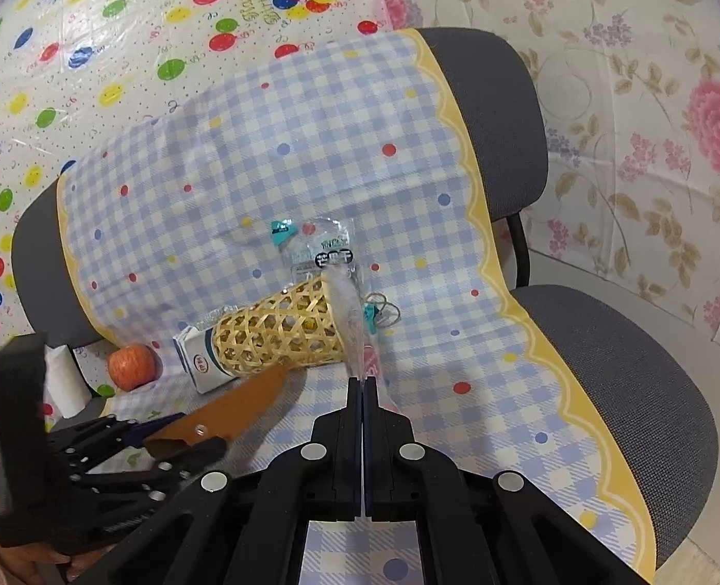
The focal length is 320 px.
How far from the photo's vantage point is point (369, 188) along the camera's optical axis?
1.124 ft

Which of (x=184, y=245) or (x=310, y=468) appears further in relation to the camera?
(x=184, y=245)

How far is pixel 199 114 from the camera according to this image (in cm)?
31.5

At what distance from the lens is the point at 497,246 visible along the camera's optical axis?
1.320ft

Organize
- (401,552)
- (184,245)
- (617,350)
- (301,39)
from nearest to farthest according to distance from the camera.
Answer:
(401,552)
(617,350)
(184,245)
(301,39)

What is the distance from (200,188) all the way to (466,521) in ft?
1.30

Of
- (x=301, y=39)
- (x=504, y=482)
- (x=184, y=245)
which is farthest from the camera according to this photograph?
(x=301, y=39)

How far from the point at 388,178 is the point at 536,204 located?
0.30m

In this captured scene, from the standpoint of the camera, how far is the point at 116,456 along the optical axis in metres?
0.24

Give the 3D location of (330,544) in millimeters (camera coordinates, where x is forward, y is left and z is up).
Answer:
(151, 19, -156)

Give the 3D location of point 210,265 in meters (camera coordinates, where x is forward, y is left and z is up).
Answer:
(0.360, 0.183, 0.035)

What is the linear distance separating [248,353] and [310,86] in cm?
30.6

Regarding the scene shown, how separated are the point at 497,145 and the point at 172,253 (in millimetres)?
410

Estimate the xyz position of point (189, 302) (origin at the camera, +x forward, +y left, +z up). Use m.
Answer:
(0.371, 0.221, -0.011)

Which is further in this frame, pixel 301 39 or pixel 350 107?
pixel 301 39

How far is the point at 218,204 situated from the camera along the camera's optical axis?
0.34 meters

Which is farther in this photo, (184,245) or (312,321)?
(184,245)

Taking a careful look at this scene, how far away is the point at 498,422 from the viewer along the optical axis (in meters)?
0.21

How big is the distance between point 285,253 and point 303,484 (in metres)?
0.33

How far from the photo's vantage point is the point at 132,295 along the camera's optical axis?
0.35 meters

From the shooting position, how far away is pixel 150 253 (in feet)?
1.09

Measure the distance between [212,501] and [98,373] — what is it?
28.68 inches

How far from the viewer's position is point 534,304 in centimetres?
32.0
